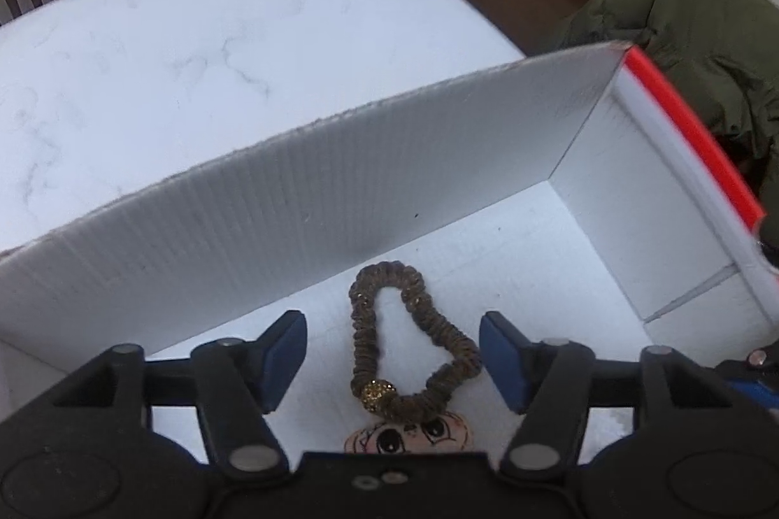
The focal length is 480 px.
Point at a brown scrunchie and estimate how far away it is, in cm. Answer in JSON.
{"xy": [365, 337], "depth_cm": 20.3}
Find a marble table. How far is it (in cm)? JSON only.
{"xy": [151, 44], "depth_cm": 28.9}
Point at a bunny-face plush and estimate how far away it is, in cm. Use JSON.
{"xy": [406, 435], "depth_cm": 17.1}
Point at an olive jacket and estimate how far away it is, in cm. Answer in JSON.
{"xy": [756, 108], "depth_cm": 45.0}
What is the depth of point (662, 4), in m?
0.484
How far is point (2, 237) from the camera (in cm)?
20.8
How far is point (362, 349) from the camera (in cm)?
20.2
